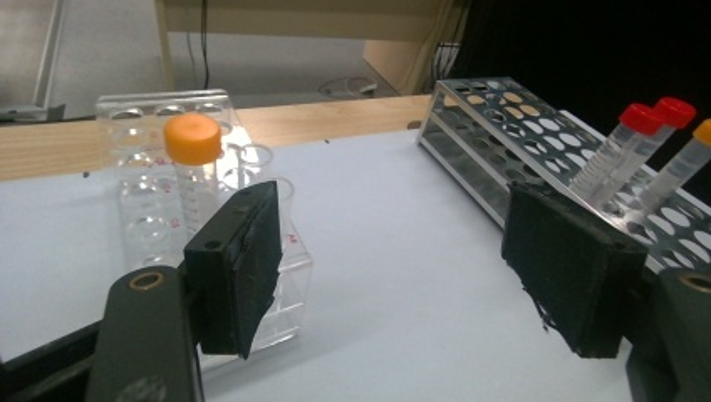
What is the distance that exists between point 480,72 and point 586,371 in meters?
1.37

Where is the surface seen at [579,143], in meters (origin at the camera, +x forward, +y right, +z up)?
(0.304, 0.188, 0.049)

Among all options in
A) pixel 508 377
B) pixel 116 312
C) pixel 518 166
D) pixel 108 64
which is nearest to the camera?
pixel 116 312

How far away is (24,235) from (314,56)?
2.15 meters

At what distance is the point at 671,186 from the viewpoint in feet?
0.87

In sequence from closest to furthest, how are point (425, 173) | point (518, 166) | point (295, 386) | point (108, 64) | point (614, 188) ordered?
point (295, 386), point (614, 188), point (518, 166), point (425, 173), point (108, 64)

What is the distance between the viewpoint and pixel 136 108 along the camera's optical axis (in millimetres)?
220

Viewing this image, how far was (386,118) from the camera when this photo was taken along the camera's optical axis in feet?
1.50

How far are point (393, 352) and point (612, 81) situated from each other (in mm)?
1106

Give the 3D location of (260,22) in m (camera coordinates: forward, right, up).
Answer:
(1.369, -0.357, 0.676)

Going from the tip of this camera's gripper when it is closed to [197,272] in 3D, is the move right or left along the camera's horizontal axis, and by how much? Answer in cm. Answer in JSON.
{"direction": "left", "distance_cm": 3.9}

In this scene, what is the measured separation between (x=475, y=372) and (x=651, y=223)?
0.15 metres

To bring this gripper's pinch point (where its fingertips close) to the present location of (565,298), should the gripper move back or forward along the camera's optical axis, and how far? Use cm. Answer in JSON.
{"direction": "back", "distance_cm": 3.6}

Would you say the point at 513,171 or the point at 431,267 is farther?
the point at 513,171

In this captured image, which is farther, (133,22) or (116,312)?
(133,22)

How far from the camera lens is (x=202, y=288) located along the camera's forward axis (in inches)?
2.70

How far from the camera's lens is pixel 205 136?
0.14 meters

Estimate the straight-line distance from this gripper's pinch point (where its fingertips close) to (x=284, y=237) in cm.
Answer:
7.6

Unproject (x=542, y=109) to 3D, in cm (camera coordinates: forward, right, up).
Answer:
(34.2, 17.7, 8.6)

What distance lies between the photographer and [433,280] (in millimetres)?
263

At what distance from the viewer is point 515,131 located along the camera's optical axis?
0.30 m

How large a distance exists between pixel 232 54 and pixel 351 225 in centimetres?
199.4

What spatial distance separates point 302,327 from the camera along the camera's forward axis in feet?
0.70

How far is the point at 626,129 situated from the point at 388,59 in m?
1.97

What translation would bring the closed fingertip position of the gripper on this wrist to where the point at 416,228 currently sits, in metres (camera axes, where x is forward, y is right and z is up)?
(0.185, 0.041, -0.015)

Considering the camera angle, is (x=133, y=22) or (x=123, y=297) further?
(x=133, y=22)

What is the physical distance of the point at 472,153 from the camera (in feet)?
1.06
